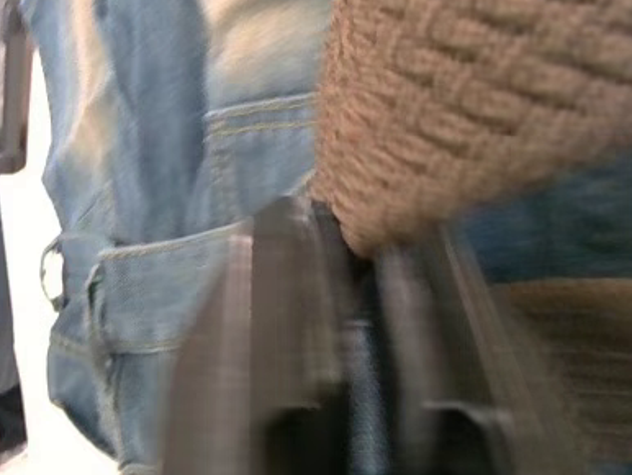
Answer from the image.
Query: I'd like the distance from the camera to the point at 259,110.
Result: Maybe 215 millimeters.
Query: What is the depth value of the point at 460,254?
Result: About 67 millimeters from the camera.
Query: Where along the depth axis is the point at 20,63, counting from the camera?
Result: Its depth is about 599 millimeters.
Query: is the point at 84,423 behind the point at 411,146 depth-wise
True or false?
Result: true
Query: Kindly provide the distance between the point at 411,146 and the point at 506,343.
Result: 22 millimeters
